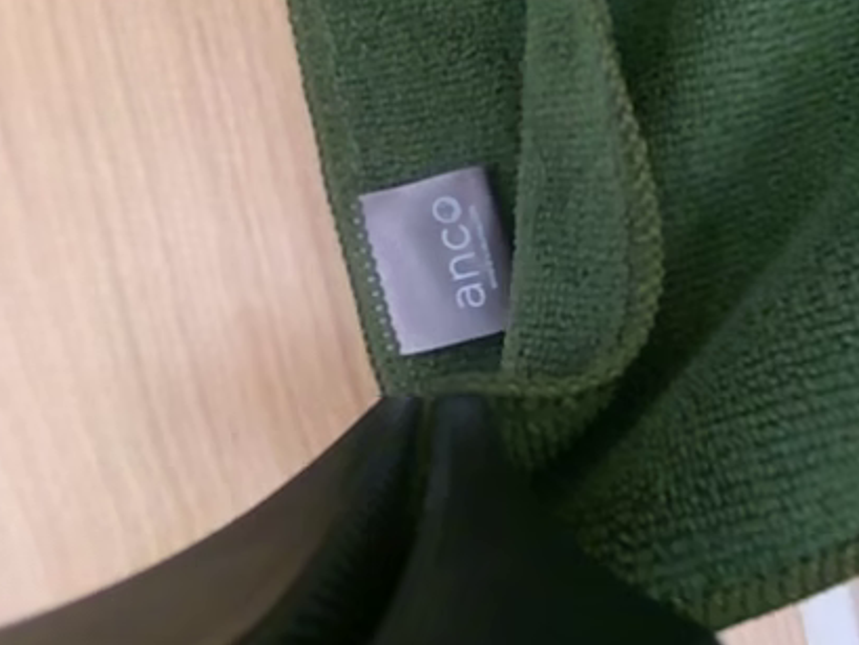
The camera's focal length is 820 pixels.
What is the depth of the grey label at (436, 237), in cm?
16.1
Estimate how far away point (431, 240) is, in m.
0.158
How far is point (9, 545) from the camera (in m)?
0.161
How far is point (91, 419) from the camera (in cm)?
16.1
